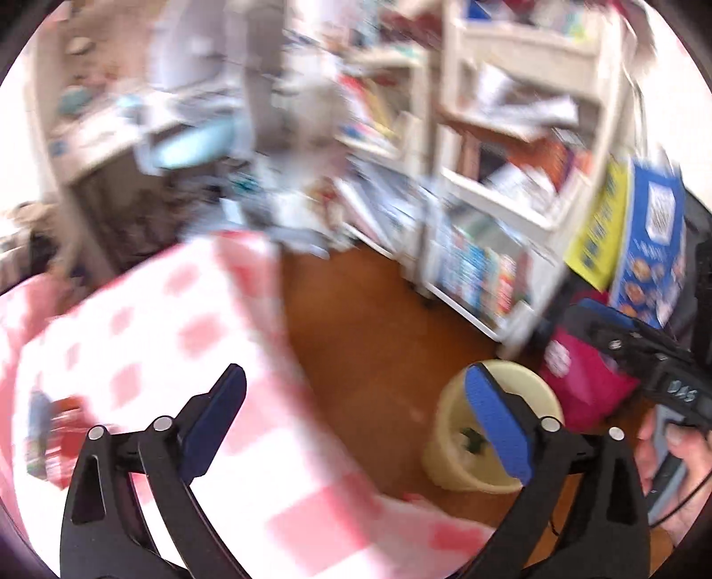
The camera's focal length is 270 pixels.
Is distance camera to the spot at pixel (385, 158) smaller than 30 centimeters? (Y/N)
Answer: N
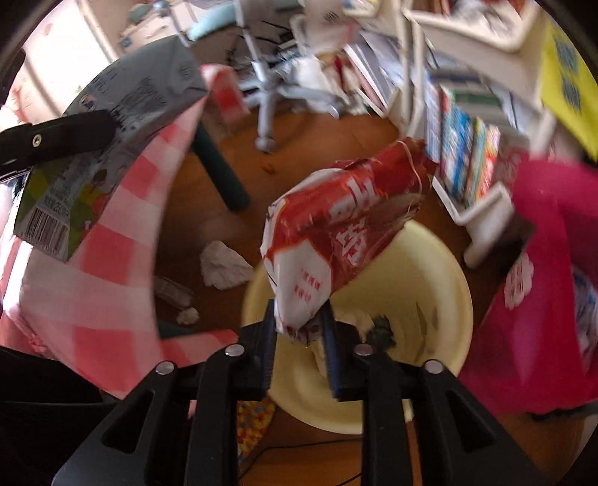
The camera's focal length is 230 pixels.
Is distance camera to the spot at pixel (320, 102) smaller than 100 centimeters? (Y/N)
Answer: Y
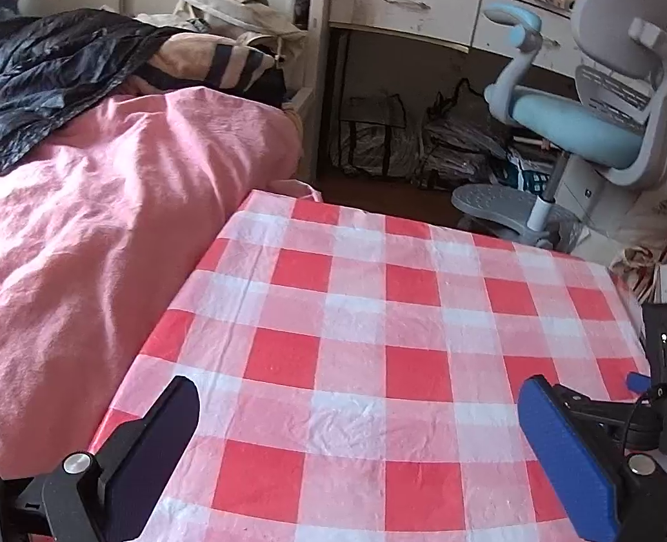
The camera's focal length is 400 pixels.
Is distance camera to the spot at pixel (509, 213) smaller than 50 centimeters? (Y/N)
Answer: N
